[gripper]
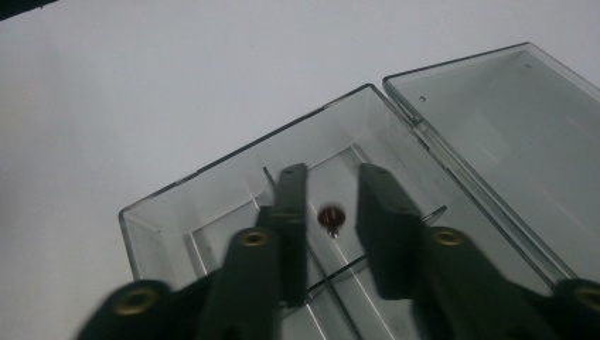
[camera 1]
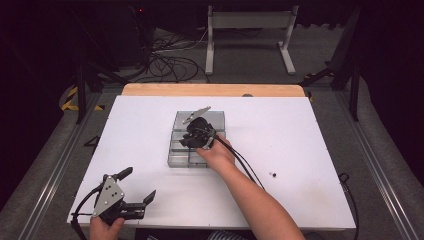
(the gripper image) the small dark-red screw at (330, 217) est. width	12 mm
